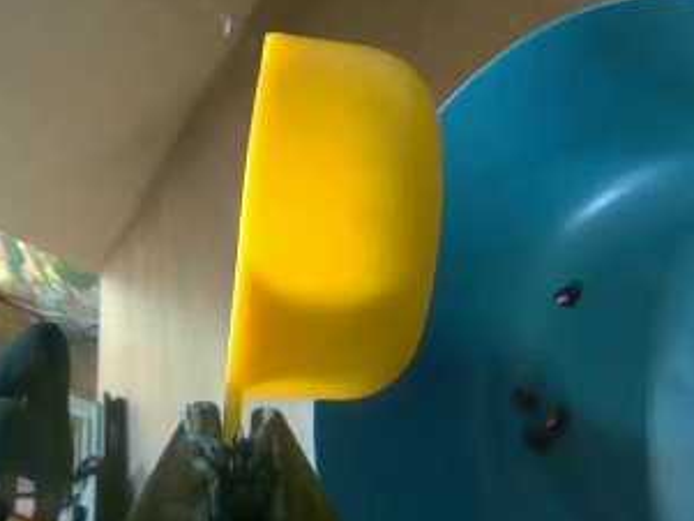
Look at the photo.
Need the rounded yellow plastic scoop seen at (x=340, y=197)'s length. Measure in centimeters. 5.3 cm
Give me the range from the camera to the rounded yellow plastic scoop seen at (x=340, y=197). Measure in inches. 4.1 in
